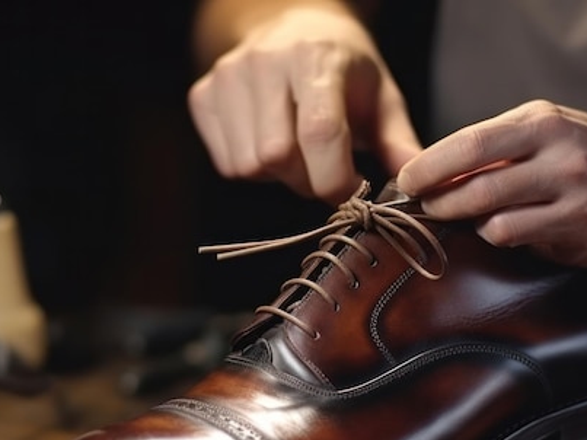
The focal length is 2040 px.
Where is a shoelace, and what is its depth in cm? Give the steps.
Position in the image: (337, 235)
Edge pixels: (203, 252), (427, 229)
Size in the image = sqrt((427 - 203)^2 + (252 - 229)^2) = 225 px
Real size ≈ 9.7 cm
Depth = focal length * real size / size in the image = 2040 * 9.7 / 225 = 87.9 cm
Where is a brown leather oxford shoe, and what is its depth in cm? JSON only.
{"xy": [360, 405], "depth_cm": 85.0}
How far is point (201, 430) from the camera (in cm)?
81.7
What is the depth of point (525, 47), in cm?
116.8
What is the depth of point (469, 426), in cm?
87.3
